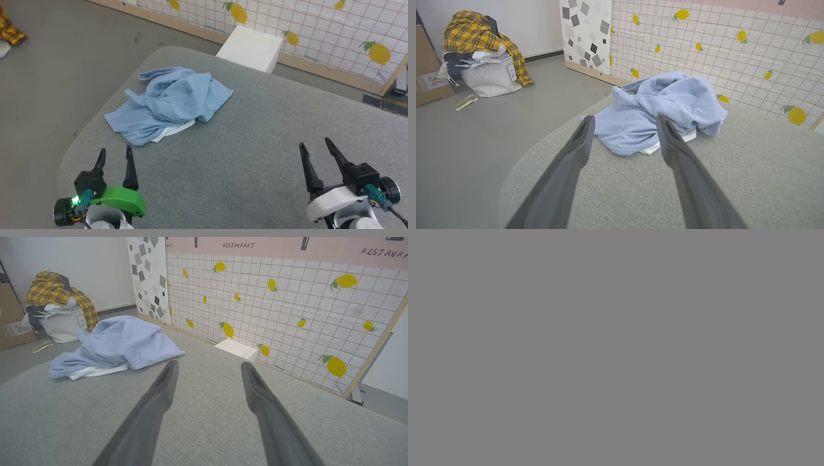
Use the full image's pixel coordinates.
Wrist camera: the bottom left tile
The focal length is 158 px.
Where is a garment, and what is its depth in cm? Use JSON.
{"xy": [115, 347], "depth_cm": 32.3}
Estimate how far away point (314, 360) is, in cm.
76.0
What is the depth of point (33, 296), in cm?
102.9
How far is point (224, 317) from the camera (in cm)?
100.3
